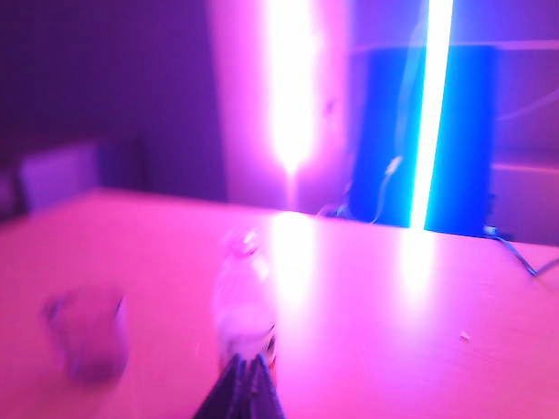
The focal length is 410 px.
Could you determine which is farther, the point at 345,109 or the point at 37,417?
the point at 345,109

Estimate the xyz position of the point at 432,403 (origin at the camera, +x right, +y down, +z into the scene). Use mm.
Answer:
(185, 234, 500)

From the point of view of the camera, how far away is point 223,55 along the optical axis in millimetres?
1730

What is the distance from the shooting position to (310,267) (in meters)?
0.819

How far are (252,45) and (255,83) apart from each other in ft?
0.479

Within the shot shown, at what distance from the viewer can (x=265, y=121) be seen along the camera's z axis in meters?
1.768

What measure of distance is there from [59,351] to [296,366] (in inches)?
11.41

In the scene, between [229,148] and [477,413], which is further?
[229,148]

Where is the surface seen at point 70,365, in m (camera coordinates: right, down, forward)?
(-0.247, 0.185, 0.499)

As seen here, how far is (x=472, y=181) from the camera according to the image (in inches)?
52.75

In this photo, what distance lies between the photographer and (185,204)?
1167 millimetres

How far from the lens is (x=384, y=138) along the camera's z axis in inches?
55.34

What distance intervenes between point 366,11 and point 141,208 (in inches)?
41.71

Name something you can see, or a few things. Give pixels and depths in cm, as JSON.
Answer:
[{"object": "bottle", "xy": [243, 298], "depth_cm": 40.7}, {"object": "mug", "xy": [87, 330], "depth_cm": 47.9}]

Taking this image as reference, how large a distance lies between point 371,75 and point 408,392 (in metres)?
1.085

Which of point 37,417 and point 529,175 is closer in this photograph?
point 37,417

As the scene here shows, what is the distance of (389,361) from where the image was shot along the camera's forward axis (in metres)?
0.569

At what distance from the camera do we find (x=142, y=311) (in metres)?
0.677
